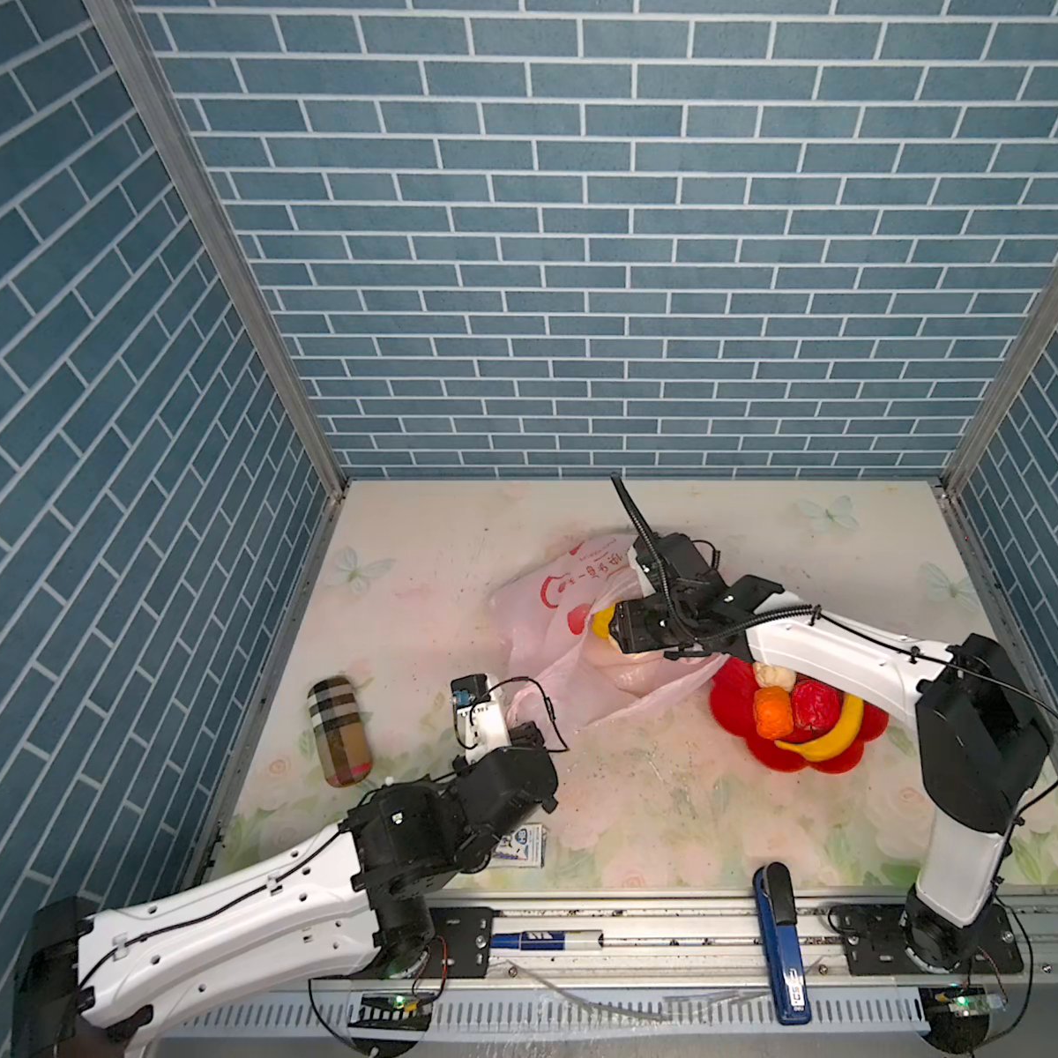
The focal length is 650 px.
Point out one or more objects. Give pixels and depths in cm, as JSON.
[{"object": "orange fruit", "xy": [771, 703], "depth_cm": 88.9}, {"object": "plaid brown cylinder case", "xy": [344, 743], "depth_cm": 87.5}, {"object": "blue black stapler", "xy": [771, 875], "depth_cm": 75.7}]
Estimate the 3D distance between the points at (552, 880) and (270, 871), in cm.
39.2
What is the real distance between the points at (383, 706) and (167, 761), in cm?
25.9
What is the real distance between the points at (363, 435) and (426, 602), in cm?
35.7
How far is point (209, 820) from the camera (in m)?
0.887
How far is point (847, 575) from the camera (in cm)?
110.4
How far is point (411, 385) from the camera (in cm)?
110.8
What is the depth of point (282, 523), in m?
1.091
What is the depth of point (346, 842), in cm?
52.1
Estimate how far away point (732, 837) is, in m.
0.834
